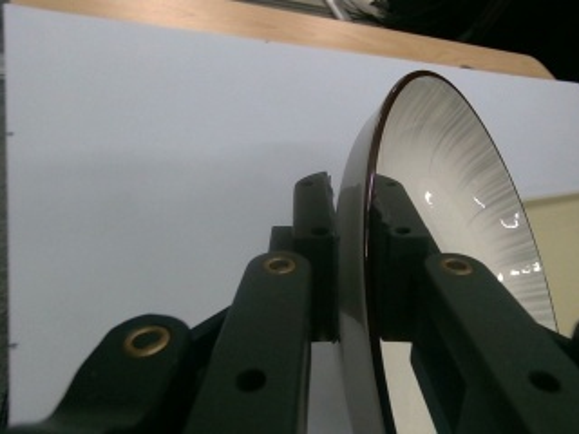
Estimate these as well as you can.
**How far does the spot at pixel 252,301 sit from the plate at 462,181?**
~16.7 cm

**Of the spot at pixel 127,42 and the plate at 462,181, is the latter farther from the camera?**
nope

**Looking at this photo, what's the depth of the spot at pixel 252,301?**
~6.8 cm

